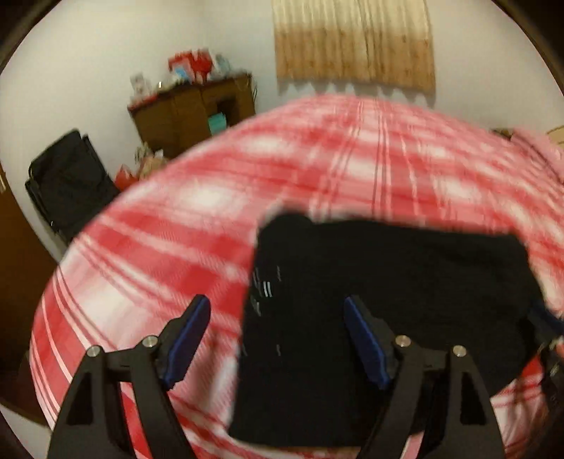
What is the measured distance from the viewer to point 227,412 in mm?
88

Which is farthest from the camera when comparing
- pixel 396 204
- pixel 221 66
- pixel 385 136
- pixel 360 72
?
pixel 221 66

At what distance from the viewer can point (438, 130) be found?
0.450m

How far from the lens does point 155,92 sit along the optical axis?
111.4 cm

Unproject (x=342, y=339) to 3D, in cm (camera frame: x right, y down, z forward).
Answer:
(3.5, 5.2, 10.1)

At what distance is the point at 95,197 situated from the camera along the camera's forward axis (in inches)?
39.74

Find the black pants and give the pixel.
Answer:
(370, 311)

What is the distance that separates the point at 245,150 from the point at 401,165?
24.3cm

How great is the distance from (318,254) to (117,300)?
159mm

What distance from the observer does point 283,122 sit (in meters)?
0.426

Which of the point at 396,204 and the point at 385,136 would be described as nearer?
the point at 396,204

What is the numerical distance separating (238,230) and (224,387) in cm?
12.7

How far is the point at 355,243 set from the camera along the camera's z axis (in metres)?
0.147

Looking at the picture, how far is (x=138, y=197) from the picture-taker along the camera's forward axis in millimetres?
254

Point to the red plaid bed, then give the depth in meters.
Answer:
[197, 219], 0.200 meters

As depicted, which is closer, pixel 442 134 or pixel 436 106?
pixel 442 134

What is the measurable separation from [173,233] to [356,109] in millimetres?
688

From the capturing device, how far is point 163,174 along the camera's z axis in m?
0.297

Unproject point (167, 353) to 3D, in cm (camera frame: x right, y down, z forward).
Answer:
(-3.9, 4.1, 6.4)
